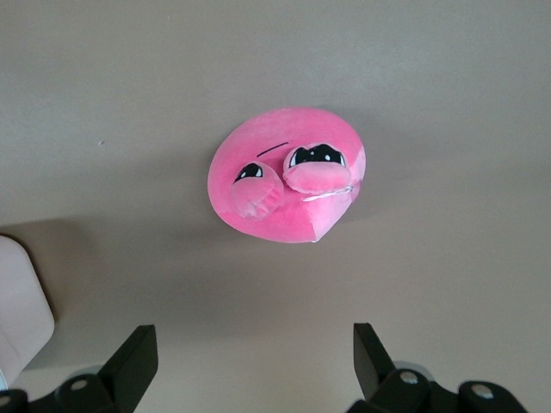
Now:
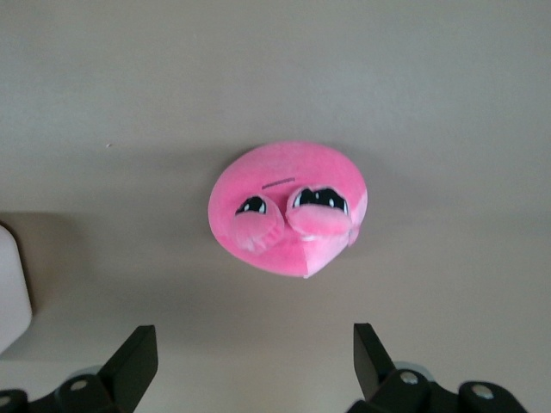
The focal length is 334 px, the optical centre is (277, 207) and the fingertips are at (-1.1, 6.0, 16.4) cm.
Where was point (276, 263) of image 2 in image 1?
[282, 230]
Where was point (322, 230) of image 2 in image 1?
[321, 185]
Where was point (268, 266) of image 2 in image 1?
[274, 235]
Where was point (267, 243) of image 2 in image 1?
[268, 206]
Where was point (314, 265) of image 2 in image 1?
[320, 227]
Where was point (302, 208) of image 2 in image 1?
[299, 166]
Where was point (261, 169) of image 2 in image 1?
[253, 138]
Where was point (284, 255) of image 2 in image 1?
[288, 219]
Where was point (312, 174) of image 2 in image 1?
[305, 135]
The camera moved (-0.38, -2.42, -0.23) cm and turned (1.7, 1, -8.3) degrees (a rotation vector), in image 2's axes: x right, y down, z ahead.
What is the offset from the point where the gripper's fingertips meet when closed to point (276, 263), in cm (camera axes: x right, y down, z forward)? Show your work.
In image 1: (282, 230)
Lens distortion: small
Corrected for the turn = (282, 230) rotated by (-1.7, -1, 8.3) degrees = (272, 240)
Parallax in y = 240 - 263 = -23 px
Pixels from centre = 240 - 207 = 33 px
Depth = (focal length * move down - pixels from centre * move ahead) / parallax = (334 * (-2.42) - 33 * (-0.23)) / (-23) = (-808.28 - (-7.59)) / (-23) = -800.69 / (-23) = 34.8 cm
Right of the camera = (x - centre x) * depth / focal length = (276 - 277) * 34.8 / 334 = -0.1 cm
Down from the camera = (y - centre y) * depth / focal length = (263 - 207) * 34.8 / 334 = 5.8 cm
From the fingertips = (right, down, depth) - fingertips = (-0.1, 5.8, 34.8) - (-1.1, 6.0, 16.4) = (1.0, -0.2, 18.4) cm
Between the fingers? no
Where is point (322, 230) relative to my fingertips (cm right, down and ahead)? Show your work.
In image 1: (321, 185)
Lens distortion: small
Corrected for the turn = (321, 185) rotated by (-1.7, -1, 8.3) degrees = (317, 201)
Parallax in y = 201 - 230 = -29 px
Pixels from centre = 201 - 207 = -6 px
Depth = (focal length * move down - pixels from centre * move ahead) / parallax = (334 * (-2.42) - (-6) * (-0.23)) / (-29) = (-808.28 - 1.38) / (-29) = -809.66 / (-29) = 27.9 cm
Right of the camera = (x - centre x) * depth / focal length = (322 - 277) * 27.9 / 334 = 3.8 cm
Down from the camera = (y - centre y) * depth / focal length = (230 - 207) * 27.9 / 334 = 1.9 cm
From the fingertips = (right, down, depth) - fingertips = (3.8, 1.9, 27.9) - (-1.1, 6.0, 16.4) = (4.9, -4.1, 11.5) cm
Between the fingers? no
